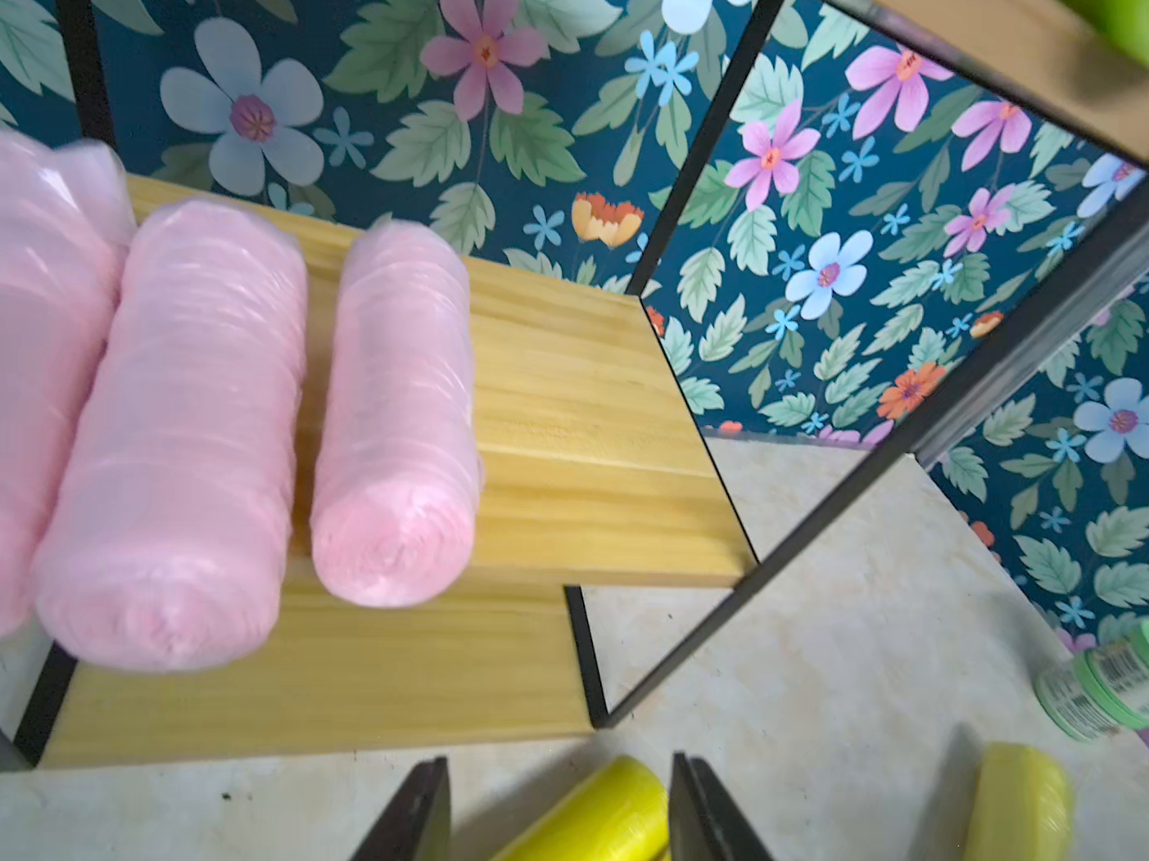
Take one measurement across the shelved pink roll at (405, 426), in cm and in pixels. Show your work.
True size ≈ 13.2 cm
Opposite edges: (381, 607), (431, 232)
Apparent size = √((431 − 381)² + (607 − 232)²) = 378 px
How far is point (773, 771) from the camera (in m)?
0.384
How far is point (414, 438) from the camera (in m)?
0.143
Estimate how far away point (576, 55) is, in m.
0.358
